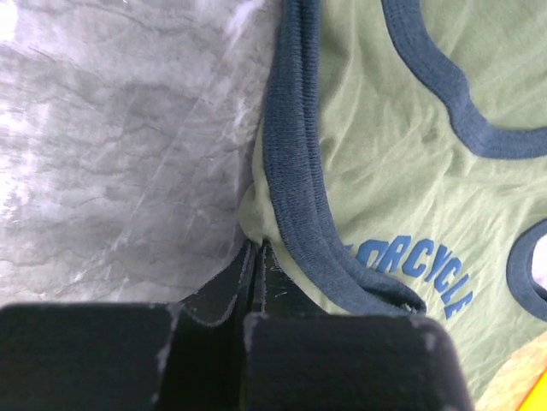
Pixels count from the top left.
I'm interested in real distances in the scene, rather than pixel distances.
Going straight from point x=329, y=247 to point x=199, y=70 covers 9.4 cm.
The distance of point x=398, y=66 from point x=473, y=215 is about 12.5 cm.
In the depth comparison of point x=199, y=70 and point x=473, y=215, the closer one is point x=199, y=70.
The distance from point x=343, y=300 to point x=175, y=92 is 12.9 cm.
